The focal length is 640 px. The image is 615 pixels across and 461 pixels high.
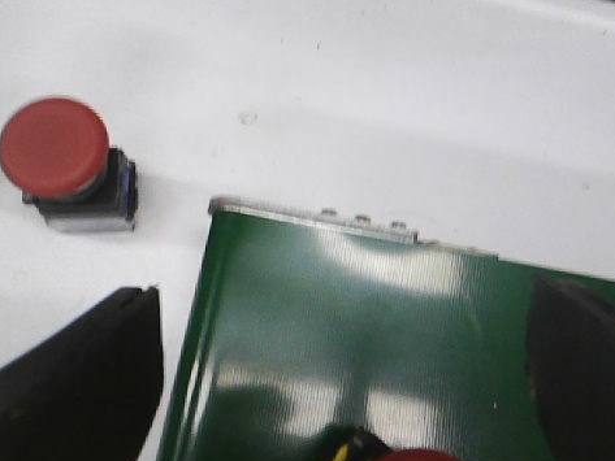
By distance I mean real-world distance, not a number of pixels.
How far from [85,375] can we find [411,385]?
0.163 metres

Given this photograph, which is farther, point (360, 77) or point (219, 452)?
point (360, 77)

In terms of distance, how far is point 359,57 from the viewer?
0.341 m

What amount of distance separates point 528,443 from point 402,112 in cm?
17.5

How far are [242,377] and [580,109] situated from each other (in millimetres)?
237

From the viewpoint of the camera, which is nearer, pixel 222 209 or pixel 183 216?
pixel 222 209

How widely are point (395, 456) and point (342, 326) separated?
5.6 centimetres

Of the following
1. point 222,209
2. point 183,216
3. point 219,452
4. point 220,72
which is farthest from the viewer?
point 220,72

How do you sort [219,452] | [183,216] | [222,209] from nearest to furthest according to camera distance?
[219,452] < [222,209] < [183,216]

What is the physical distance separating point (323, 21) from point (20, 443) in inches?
12.16

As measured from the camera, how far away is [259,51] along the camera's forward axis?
1.107ft

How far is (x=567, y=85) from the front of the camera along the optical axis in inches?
13.62

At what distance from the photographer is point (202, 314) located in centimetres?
23.4

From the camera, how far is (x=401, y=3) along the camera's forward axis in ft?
1.154

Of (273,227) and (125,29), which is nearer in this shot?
(273,227)

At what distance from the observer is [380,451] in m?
0.223

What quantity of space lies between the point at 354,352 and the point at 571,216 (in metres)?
0.159

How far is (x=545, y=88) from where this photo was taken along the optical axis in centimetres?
34.4

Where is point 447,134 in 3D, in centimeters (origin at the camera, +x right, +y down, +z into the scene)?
(7.4, -5.1, 33.3)

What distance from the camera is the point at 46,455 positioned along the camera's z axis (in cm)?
7.7

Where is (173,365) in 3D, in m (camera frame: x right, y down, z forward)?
(-0.059, 0.059, 0.294)

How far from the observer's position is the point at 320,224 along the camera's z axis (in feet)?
0.797

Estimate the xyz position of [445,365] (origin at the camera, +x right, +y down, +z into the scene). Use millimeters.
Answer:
(50, 49, 234)
